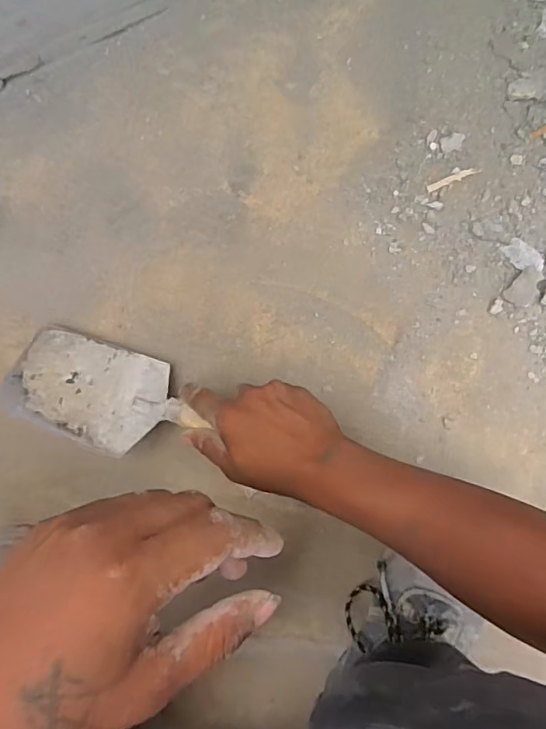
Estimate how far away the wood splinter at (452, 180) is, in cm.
50.8
